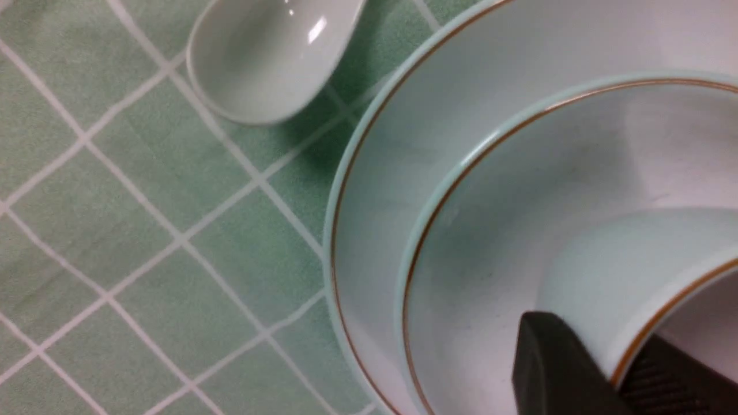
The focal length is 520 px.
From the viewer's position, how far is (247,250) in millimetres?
193

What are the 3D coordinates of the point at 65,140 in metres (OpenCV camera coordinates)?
(-0.110, -0.027, 0.185)

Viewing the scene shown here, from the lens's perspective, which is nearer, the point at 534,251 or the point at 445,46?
the point at 445,46

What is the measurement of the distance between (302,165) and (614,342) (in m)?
0.12

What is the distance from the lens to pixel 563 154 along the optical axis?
0.17 metres

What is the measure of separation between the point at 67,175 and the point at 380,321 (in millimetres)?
124

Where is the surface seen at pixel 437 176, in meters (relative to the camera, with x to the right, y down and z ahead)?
(0.020, -0.014, 0.176)

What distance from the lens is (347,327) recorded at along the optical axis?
0.598 feet

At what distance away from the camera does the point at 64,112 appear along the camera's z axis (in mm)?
182

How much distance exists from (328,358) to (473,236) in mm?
76

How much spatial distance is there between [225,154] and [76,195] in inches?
2.27

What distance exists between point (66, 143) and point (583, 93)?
0.576ft

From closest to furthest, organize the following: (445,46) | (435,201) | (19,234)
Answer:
(445,46) < (435,201) < (19,234)

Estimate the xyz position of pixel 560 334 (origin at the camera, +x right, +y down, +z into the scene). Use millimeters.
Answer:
(37, 24, 108)

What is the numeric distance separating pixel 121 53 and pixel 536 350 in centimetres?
16.0

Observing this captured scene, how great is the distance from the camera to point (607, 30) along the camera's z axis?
158 millimetres

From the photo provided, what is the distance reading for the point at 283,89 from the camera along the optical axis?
15.8 centimetres

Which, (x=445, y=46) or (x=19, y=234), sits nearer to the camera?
(x=445, y=46)

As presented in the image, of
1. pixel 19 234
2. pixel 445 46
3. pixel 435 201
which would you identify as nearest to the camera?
pixel 445 46

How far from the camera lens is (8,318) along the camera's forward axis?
8.09 inches

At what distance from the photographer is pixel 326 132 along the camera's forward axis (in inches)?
7.13

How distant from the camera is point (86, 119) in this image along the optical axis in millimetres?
183
